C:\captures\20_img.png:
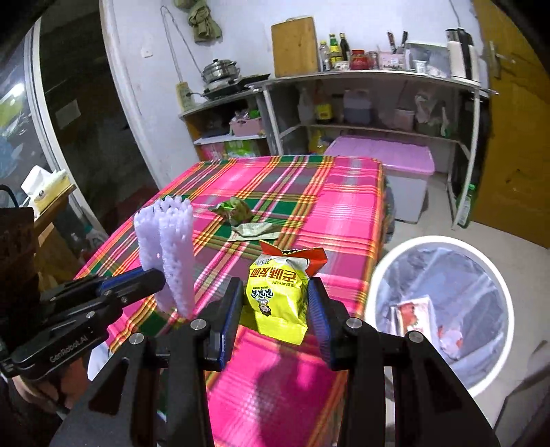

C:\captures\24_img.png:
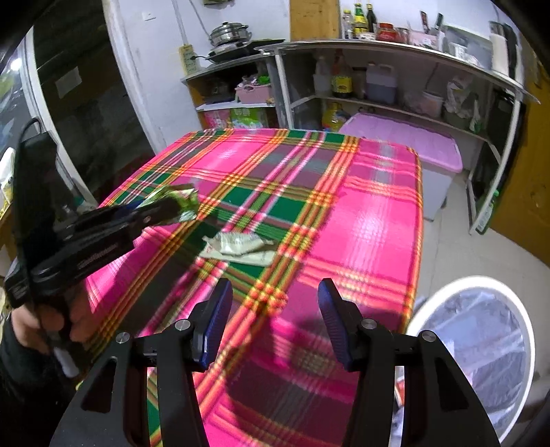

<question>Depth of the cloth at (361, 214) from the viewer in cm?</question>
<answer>~21.9 cm</answer>
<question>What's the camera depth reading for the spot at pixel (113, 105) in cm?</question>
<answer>~198.8 cm</answer>
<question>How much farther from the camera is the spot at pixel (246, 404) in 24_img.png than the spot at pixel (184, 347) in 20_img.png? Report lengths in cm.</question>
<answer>5.2 cm</answer>
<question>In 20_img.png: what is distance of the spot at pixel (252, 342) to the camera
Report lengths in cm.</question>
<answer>~19.4 cm</answer>
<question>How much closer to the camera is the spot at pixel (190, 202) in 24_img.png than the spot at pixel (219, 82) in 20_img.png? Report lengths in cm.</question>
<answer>102.7 cm</answer>
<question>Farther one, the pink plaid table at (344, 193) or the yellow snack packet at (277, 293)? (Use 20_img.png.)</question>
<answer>The pink plaid table</answer>
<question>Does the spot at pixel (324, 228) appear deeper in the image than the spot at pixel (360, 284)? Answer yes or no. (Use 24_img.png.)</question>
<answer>Yes</answer>
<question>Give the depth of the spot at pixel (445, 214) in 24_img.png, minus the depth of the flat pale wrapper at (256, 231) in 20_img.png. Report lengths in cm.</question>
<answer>47.8 cm</answer>
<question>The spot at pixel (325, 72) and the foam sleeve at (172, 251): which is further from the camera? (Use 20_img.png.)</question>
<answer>The spot at pixel (325, 72)</answer>
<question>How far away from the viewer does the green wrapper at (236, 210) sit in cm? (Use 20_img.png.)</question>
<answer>~31.9 cm</answer>
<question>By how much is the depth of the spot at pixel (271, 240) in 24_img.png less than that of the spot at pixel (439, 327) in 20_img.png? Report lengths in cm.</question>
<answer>5.4 cm</answer>
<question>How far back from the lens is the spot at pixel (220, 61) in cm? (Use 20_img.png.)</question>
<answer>~116.6 cm</answer>
